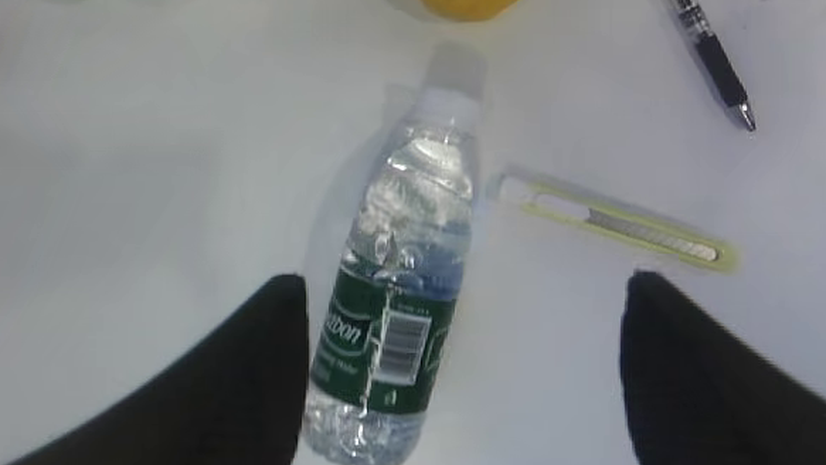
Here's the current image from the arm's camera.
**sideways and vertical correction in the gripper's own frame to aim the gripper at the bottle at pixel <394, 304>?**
3.0 centimetres left and 11.2 centimetres down

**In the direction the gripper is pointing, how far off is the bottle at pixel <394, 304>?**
Approximately 17.0 centimetres

